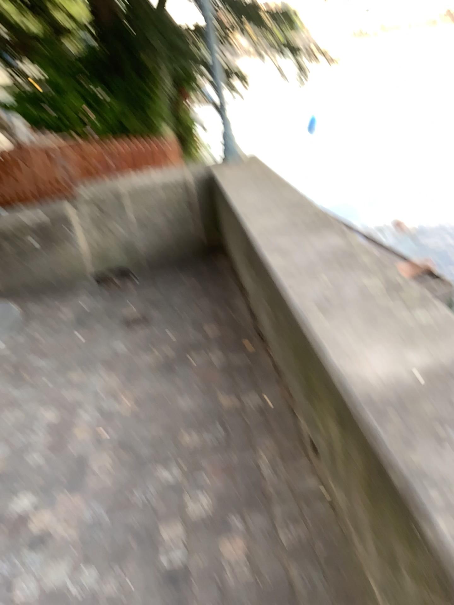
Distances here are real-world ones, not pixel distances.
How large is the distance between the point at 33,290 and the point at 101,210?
3.05 feet

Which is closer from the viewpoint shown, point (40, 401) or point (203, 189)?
point (40, 401)

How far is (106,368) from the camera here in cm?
303

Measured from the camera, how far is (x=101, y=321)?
145 inches

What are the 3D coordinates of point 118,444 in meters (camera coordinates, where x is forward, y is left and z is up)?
(2.36, 0.51, -0.67)

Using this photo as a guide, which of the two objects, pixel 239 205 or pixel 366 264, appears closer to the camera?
pixel 366 264

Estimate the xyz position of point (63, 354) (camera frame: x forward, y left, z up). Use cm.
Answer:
(330, 107, -35)

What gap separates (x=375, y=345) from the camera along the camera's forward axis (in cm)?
143

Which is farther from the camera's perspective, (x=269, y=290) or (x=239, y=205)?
(x=239, y=205)

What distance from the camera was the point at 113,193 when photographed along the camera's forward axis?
169 inches

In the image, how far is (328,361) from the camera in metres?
1.41

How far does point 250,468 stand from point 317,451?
1.01 feet

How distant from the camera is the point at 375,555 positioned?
51.2 inches

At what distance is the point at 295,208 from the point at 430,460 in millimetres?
1955

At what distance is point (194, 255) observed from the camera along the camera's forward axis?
4566 millimetres

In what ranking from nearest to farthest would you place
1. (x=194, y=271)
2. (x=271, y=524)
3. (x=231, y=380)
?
(x=271, y=524), (x=231, y=380), (x=194, y=271)

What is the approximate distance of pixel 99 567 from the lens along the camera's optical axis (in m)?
1.77

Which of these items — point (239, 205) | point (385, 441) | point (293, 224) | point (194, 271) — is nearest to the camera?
point (385, 441)

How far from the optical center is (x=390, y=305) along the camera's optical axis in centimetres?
162

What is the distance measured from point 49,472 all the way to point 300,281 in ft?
4.64

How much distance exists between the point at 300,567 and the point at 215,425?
83cm

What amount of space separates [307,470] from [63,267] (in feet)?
10.3

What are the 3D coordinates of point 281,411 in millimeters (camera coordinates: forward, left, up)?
(2357, -249, -514)
